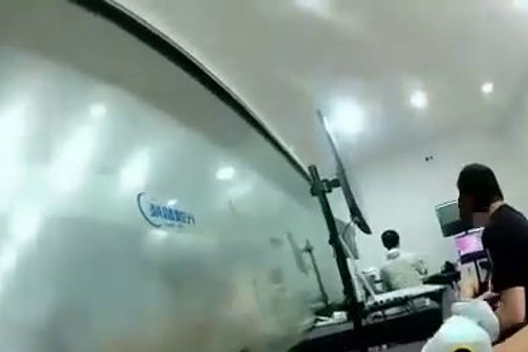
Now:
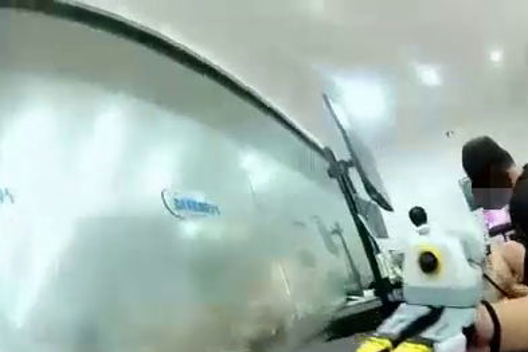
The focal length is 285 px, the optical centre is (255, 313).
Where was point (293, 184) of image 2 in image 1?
[271, 199]
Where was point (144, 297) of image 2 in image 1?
[111, 307]
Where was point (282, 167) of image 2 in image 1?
[262, 180]
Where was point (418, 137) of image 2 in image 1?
[398, 161]
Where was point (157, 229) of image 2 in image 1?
[131, 235]
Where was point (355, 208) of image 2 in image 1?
[335, 229]
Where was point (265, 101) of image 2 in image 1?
[249, 110]
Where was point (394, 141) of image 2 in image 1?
[373, 164]
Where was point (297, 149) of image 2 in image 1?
[277, 163]
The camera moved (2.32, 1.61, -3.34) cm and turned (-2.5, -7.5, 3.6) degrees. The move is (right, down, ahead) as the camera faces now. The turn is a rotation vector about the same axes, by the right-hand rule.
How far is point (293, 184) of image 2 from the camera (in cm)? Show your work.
Match in image 1: (271, 199)
Lens distortion: too large to triangulate
Depth by eye ≈ 163.2 cm
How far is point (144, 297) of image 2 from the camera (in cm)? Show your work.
Match in image 1: (111, 307)
Lens distortion: too large to triangulate
Depth by eye ≈ 66.9 cm
